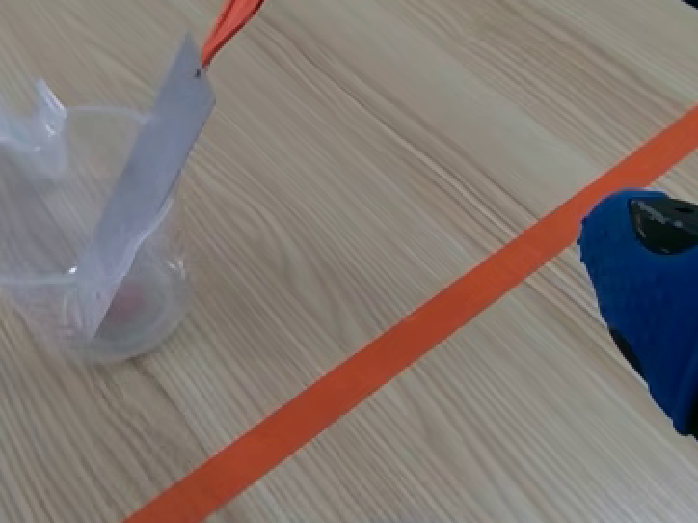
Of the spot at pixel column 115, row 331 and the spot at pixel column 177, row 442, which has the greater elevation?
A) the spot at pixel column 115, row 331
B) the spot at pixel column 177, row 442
A
